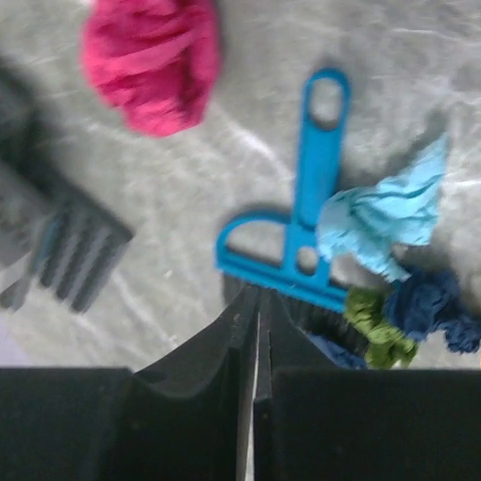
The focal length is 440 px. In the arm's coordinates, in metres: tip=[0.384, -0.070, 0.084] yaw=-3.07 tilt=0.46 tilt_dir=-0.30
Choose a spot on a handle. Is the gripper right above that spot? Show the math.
Handle: pixel (319, 160)
Spot straight below the gripper: (322, 198)
Error right in the picture: about -0.005 m
Error up in the picture: about 0.014 m
Picture right, in the arm's axes = (cos(yaw), sin(yaw)) = (cos(-3.07), sin(-3.07)) = (-0.997, -0.072)
Picture up, in the arm's axes = (-sin(yaw), cos(yaw)) = (0.072, -0.997)
Move = error right * picture right + error up * picture up = -0.005 * (-0.997, -0.072) + 0.014 * (0.072, -0.997) = (0.006, -0.014) m
Goal = tip + move = (0.384, -0.070) + (0.006, -0.014) = (0.390, -0.084) m
Distance to move = sqrt(0.006^2 + (-0.014)^2) = 0.015 m
Lined up (within 0.02 m)? 0.015 < 0.02, so yes
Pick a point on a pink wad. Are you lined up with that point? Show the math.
Pink wad: pixel (150, 44)
Spot straight below the gripper: (322, 198)
Error right in the picture: about -0.058 m
Error up in the picture: about 0.065 m
Picture right, in the arm's axes = (cos(yaw), sin(yaw)) = (cos(-3.07), sin(-3.07)) = (-0.997, -0.072)
Picture up, in the arm's axes = (-sin(yaw), cos(yaw)) = (0.072, -0.997)
Move = error right * picture right + error up * picture up = -0.058 * (-0.997, -0.072) + 0.065 * (0.072, -0.997) = (0.063, -0.061) m
Goal = tip + move = (0.384, -0.070) + (0.063, -0.061) = (0.447, -0.131) m
Distance to move = sqrt(0.063^2 + (-0.061)^2) = 0.088 m
Lined up (within 0.02 m)? 0.088 >= 0.02, so no
